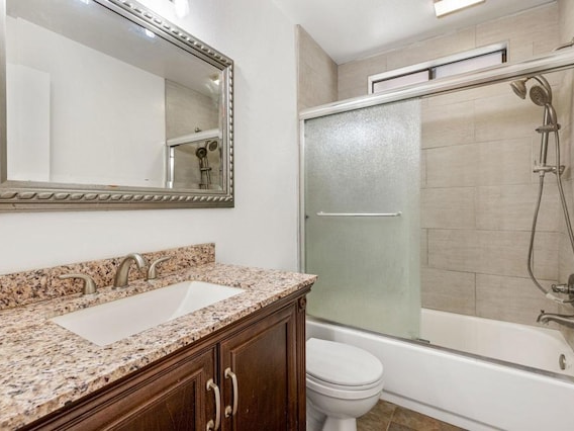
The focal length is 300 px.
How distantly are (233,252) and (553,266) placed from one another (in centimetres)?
211

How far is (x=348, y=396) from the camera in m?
1.35

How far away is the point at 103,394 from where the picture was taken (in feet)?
1.71

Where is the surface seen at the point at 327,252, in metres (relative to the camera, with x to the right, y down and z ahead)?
(0.29, 0.27, 2.21)

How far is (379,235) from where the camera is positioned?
2.01 m

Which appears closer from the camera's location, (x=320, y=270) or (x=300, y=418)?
(x=300, y=418)

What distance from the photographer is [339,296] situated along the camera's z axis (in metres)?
2.15

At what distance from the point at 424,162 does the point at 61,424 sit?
2.63 m

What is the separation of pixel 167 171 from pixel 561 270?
7.89 feet

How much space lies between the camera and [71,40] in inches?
38.2

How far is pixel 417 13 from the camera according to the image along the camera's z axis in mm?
2160

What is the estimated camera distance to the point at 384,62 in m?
2.69

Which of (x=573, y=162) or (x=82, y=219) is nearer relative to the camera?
(x=82, y=219)

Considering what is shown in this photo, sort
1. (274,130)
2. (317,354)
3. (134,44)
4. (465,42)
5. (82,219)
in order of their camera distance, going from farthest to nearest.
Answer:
(465,42)
(274,130)
(317,354)
(134,44)
(82,219)

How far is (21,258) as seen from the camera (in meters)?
0.84

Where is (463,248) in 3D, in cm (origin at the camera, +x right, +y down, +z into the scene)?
(134, 25, 239)

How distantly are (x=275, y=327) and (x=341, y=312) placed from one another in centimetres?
123

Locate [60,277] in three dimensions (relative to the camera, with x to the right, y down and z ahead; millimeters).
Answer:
(-678, 186, 880)

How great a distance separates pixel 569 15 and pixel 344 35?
53.4 inches

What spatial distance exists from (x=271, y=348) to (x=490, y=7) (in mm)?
2580

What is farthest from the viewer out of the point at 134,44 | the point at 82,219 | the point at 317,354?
the point at 317,354

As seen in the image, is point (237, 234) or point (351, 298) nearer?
point (237, 234)

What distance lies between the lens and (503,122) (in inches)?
87.7
